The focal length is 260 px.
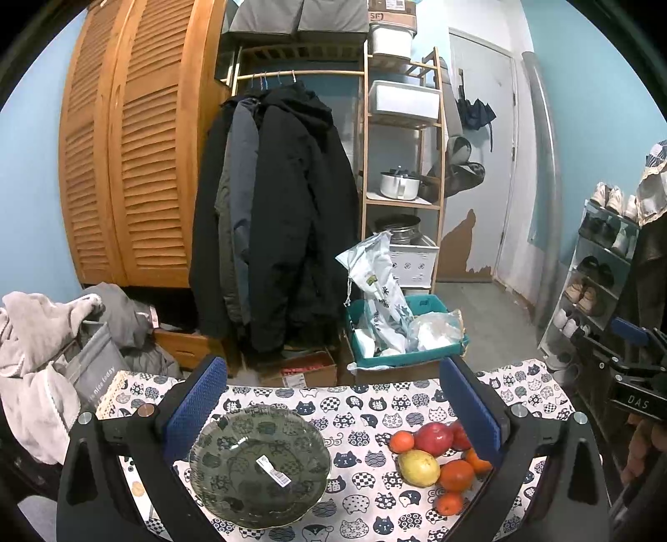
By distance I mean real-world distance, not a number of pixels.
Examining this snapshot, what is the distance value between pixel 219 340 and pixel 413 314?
0.73m

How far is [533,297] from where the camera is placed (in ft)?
4.85

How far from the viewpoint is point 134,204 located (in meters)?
0.64

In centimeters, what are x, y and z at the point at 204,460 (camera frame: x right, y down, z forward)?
(-23.0, 32.4, 33.9)

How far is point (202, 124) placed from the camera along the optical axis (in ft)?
1.88

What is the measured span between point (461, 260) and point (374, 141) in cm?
122.8

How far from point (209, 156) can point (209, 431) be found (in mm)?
681

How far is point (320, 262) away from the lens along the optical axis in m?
0.72

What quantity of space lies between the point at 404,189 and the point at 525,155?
1412 millimetres

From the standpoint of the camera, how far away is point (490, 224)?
167.5 cm

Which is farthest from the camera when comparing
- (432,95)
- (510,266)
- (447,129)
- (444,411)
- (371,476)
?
(510,266)

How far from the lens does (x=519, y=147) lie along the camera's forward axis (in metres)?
1.34

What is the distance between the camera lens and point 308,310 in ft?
2.61

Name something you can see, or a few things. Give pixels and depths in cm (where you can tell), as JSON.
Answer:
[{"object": "glass plate", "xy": [259, 465]}, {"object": "table", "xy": [367, 411], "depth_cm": 47.2}]

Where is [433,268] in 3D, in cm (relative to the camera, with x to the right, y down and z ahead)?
(38.3, -4.8, 91.1)

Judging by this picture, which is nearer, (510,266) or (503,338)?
(503,338)

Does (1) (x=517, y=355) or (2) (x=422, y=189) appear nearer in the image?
(2) (x=422, y=189)

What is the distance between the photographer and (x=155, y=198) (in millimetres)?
638
